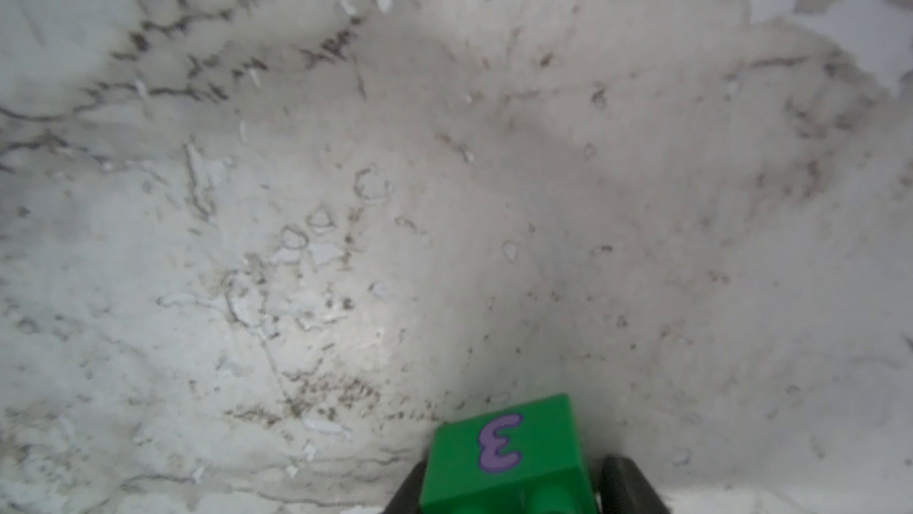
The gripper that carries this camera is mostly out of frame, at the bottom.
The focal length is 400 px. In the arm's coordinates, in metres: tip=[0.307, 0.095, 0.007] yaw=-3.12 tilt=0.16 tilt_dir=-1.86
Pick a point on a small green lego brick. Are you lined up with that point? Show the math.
Small green lego brick: pixel (509, 507)
Going straight down, the gripper lands at: (517, 487)
Offset right in the image ≈ -0.002 m
Offset up in the image ≈ 0.011 m, ignoring height (the point only appears below the landing spot because of the viewpoint)
Image right, in the arm's axes = (cos(yaw), sin(yaw)) = (cos(-3.12), sin(-3.12)) = (-1.000, -0.022)
Image up, in the arm's axes = (-sin(yaw), cos(yaw)) = (0.022, -1.000)
Move = offset right * image right + offset up * image up = -0.002 * (-1.000, -0.022) + 0.011 * (0.022, -1.000) = (0.002, -0.011) m
New position = tip + move = (0.307, 0.095) + (0.002, -0.011) = (0.309, 0.084) m
Distance to move = sqrt(0.002^2 + (-0.011)^2) = 0.011 m
Lined up (within 0.02 m)? 0.011 < 0.02, so yes
